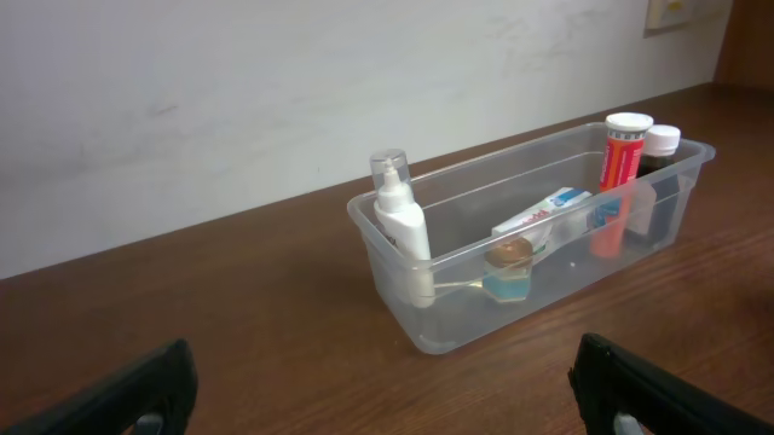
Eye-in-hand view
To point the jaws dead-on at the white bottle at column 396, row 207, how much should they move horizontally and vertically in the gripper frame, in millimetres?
7 millimetres to the right, 60 millimetres down.
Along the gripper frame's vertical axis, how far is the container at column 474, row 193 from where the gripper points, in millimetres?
86 millimetres down.
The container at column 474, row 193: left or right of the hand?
Right.
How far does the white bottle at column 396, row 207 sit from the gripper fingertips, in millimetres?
About 228 millimetres.
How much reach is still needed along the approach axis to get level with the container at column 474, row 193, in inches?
About 12.2 inches.
